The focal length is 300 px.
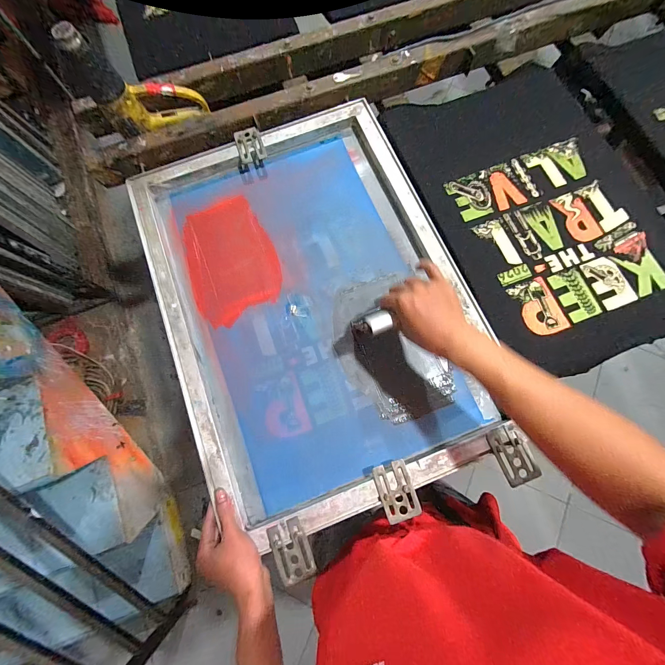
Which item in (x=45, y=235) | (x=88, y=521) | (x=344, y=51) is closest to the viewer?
(x=344, y=51)

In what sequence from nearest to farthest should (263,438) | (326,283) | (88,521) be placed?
1. (263,438)
2. (326,283)
3. (88,521)

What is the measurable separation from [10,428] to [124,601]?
755mm

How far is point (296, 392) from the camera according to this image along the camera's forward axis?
505 millimetres

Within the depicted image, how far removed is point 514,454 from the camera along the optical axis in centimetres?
44.8

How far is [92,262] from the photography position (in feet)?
5.01

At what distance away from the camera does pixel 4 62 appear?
5.337ft

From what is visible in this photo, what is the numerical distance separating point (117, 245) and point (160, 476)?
1230 mm

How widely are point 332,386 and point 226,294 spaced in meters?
0.26

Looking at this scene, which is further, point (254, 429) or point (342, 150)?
point (342, 150)

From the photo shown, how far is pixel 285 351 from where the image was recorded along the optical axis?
0.52 m

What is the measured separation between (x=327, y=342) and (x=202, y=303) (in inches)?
9.45

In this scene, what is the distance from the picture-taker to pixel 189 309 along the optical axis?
54.0 cm

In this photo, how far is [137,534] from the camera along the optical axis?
42.17 inches

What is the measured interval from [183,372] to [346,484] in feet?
1.06

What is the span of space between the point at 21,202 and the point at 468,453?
6.191ft

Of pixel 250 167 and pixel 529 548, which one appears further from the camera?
pixel 529 548

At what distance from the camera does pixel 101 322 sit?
153.7cm

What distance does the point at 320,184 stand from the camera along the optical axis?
607 millimetres

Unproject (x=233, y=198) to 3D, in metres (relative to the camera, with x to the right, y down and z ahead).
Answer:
(-0.201, -0.272, 0.605)

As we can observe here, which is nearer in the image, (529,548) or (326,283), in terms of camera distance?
(326,283)

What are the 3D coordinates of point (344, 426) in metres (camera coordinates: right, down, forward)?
(0.020, 0.157, 0.493)

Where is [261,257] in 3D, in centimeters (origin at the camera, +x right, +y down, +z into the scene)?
(-13.6, -14.4, 57.0)
